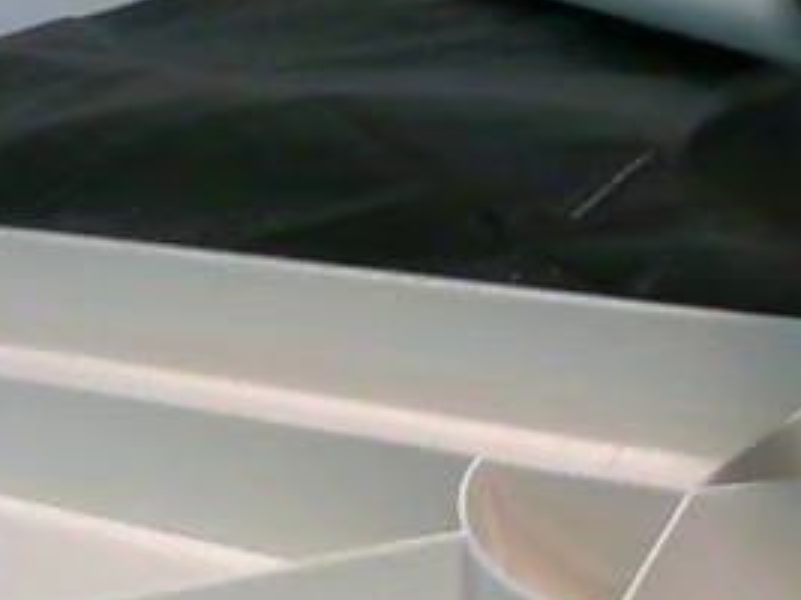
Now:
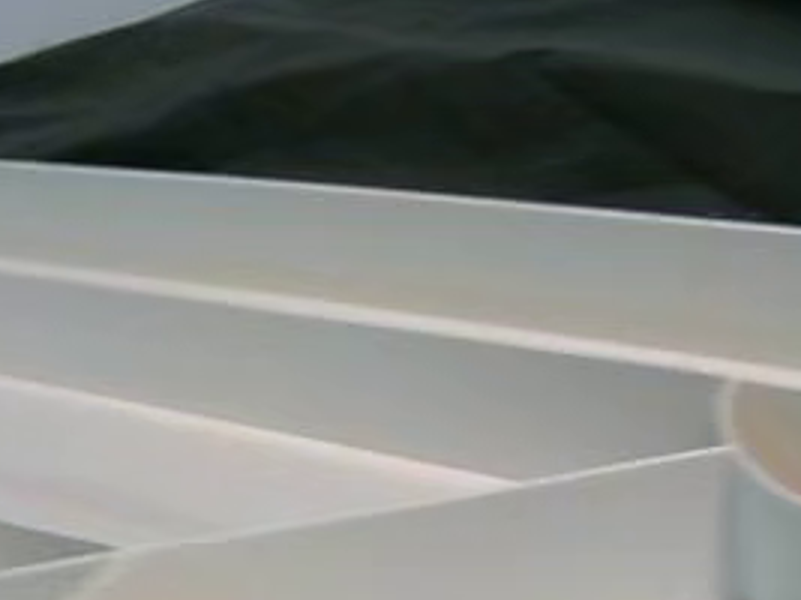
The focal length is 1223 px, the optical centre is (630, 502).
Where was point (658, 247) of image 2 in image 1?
[429, 313]
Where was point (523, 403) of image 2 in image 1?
[276, 478]
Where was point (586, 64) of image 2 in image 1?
[399, 112]
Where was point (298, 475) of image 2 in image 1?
[41, 553]
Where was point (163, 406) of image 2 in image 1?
out of view
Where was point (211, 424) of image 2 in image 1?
out of view
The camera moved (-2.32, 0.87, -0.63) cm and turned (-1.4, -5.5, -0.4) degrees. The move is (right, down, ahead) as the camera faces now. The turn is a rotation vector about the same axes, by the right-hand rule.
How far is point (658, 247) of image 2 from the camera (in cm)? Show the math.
Match in image 1: (429, 313)
Lens distortion: small
With the camera's turn undone = (429, 313) rotated by (1.4, 5.5, 0.4) degrees = (549, 284)
Shift in x = 549 - 658 = -109 px
Pixels from centre = 549 - 630 = -81 px
Depth = (focal length · move right - pixels from centre · move ahead) / shift = (1223 · (-2.32) - (-81) · (-0.63)) / (-109) = (-2837.36 - 51.03) / (-109) = -2888.39 / (-109) = 26.5 cm
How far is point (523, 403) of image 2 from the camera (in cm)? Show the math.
Match in image 1: (276, 478)
Lens distortion: small
With the camera's turn undone = (276, 478) rotated by (1.4, 5.5, 0.4) degrees = (400, 447)
Shift in x = 400 - 523 = -123 px
Pixels from centre = 400 - 630 = -230 px
Depth = (focal length · move right - pixels from centre · move ahead) / shift = (1223 · (-2.32) - (-230) · (-0.63)) / (-123) = (-2837.36 - 144.9) / (-123) = -2982.26 / (-123) = 24.2 cm
